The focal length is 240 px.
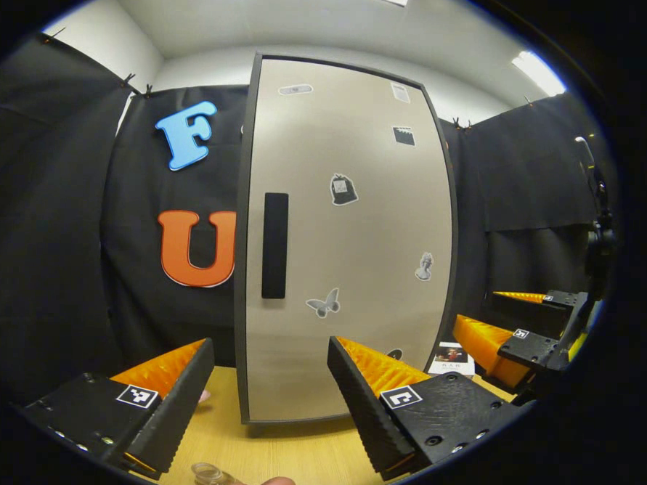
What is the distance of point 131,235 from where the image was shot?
63.0 centimetres

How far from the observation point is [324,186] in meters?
0.32

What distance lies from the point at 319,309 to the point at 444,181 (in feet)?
1.08

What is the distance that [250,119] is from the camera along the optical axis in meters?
0.29

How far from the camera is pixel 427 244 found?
359 millimetres

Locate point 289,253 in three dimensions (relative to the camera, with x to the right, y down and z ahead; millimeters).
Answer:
(-45, 17, 309)

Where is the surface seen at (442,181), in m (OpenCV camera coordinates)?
(0.221, -0.122, 0.370)

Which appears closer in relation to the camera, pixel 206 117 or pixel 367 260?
pixel 367 260

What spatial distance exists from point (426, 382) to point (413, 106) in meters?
0.49

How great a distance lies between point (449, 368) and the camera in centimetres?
51.8

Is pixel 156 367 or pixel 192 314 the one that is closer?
pixel 156 367

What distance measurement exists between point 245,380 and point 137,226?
71.6cm

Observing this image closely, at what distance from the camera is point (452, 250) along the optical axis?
1.228 ft

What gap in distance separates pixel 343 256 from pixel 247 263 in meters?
0.13

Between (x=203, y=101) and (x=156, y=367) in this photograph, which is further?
(x=203, y=101)

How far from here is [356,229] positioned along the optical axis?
328 millimetres

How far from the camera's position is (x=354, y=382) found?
0.09 m

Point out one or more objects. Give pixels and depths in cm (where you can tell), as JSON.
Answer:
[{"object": "coaster", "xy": [211, 475]}, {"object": "small picture card", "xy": [451, 357], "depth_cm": 57.9}, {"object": "cabinet", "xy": [353, 267], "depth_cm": 33.0}]
